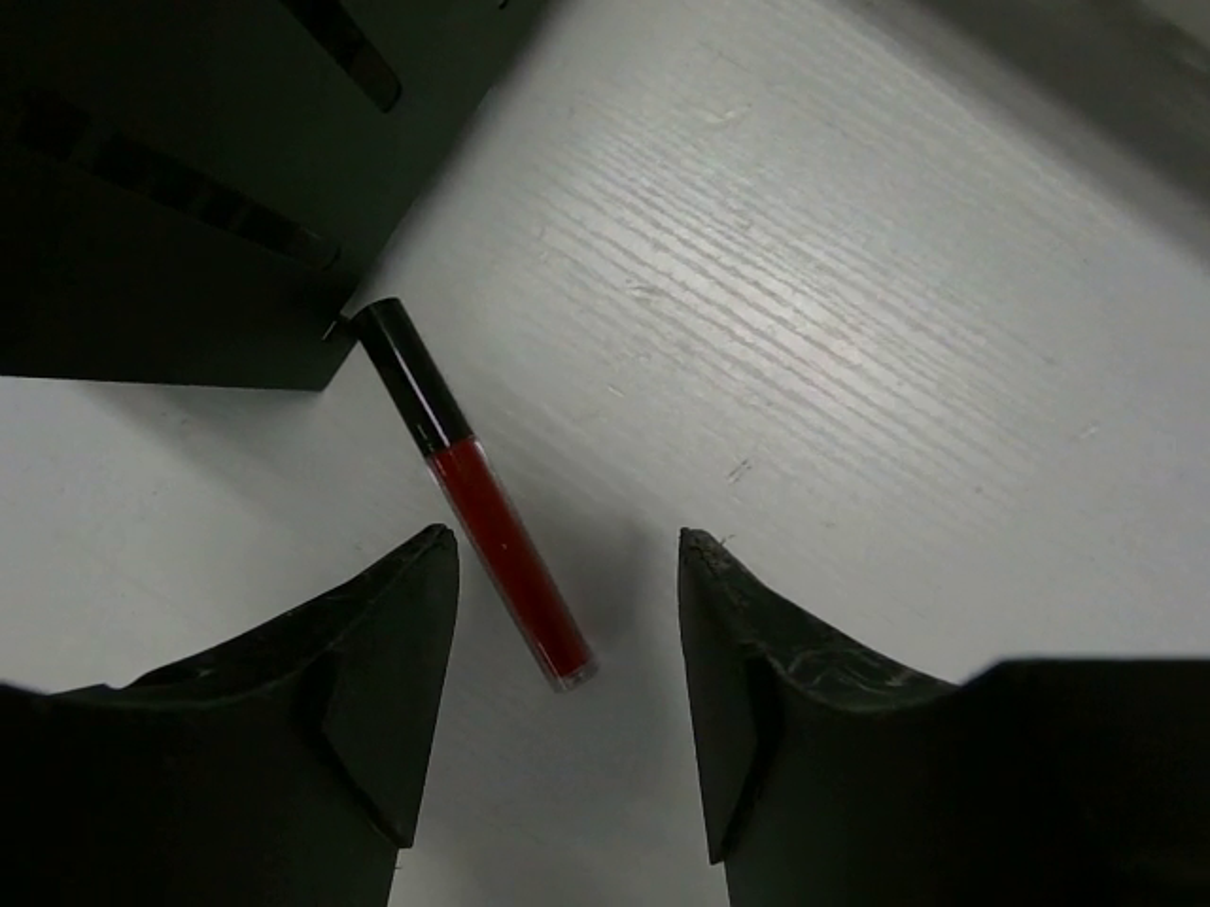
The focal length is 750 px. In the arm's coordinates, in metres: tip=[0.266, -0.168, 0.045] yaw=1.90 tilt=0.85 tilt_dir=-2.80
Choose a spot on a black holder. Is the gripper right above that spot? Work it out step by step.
Black holder: at (152, 191)
Where the gripper would land: (572, 521)
Offset right in the image ≈ -0.052 m
Offset up in the image ≈ 0.055 m
Image right, in the arm's axes = (cos(yaw), sin(yaw)) = (cos(1.90), sin(1.90)) = (-0.323, 0.946)
Image up, in the arm's axes = (-sin(yaw), cos(yaw)) = (-0.946, -0.323)
Move = offset right × image right + offset up × image up = -0.052 × (-0.323, 0.946) + 0.055 × (-0.946, -0.323) = (-0.035, -0.067) m
Target = tip + move = (0.266, -0.168) + (-0.035, -0.067) = (0.231, -0.235) m
Length of the move = √((-0.035)² + (-0.067)²) = 0.076 m
Lined up (within 0.02 m)? 0.076 ≥ 0.02, so no
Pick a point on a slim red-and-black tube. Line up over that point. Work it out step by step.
Slim red-and-black tube: at (483, 507)
Where the gripper would land: (572, 521)
Offset right in the image ≈ -0.022 m
Offset up in the image ≈ 0.004 m
Image right, in the arm's axes = (cos(yaw), sin(yaw)) = (cos(1.90), sin(1.90)) = (-0.323, 0.946)
Image up, in the arm's axes = (-sin(yaw), cos(yaw)) = (-0.946, -0.323)
Move = offset right × image right + offset up × image up = -0.022 × (-0.323, 0.946) + 0.004 × (-0.946, -0.323) = (0.003, -0.022) m
Target = tip + move = (0.266, -0.168) + (0.003, -0.022) = (0.269, -0.190) m
Length of the move = √(0.003² + (-0.022)²) = 0.022 m
Already lined up (within 0.02 m)? 0.022 ≥ 0.02, so no
